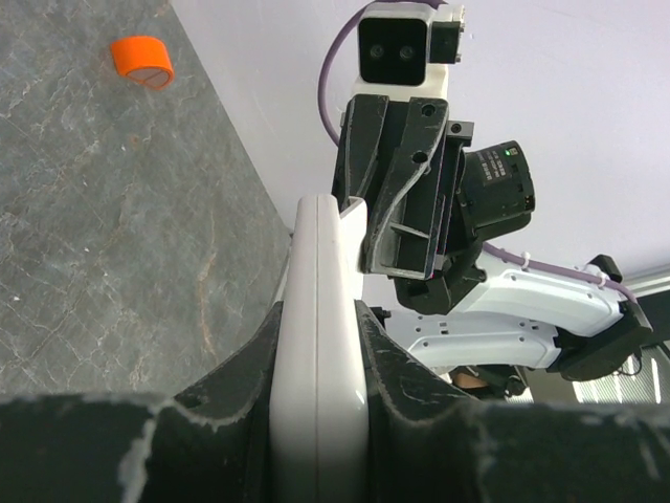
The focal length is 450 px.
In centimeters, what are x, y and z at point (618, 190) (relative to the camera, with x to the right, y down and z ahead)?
(45.5, -9.8, 72.9)

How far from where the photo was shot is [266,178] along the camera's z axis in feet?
2.46

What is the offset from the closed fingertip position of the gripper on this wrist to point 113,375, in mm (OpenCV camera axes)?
(-159, 72, 180)

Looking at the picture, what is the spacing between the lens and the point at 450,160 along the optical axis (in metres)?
0.28

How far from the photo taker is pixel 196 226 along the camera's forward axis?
500mm

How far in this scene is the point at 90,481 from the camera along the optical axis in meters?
0.04

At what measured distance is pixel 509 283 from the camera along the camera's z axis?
1.368 ft

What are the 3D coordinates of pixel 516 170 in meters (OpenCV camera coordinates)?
(0.128, -0.057, 0.320)

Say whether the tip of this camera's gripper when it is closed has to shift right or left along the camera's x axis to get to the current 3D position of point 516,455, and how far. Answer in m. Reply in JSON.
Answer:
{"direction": "right", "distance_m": 0.020}

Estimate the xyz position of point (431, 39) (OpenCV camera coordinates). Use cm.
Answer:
(5.6, -12.4, 26.5)

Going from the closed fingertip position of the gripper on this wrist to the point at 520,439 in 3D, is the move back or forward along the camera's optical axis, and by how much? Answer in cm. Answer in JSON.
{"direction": "back", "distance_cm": 10.8}

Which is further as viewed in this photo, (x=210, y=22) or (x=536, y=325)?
(x=210, y=22)

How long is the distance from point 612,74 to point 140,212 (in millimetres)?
657

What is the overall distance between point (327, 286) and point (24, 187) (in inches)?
11.59

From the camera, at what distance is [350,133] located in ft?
0.83

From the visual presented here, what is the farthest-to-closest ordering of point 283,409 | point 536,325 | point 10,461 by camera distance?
1. point 536,325
2. point 283,409
3. point 10,461

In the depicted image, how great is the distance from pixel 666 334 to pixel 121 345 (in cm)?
102.4

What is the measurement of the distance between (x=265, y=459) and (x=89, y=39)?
0.47 meters

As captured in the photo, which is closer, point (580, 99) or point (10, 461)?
point (10, 461)

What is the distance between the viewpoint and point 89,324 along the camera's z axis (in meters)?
0.32

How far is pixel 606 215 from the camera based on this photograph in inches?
29.55

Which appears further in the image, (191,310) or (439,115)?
(191,310)

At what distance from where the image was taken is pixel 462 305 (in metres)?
0.42

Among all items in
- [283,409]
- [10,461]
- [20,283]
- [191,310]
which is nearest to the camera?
[10,461]

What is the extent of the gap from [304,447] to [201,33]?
0.70 metres

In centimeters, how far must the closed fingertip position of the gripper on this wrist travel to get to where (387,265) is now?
9.2

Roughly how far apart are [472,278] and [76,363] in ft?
1.02
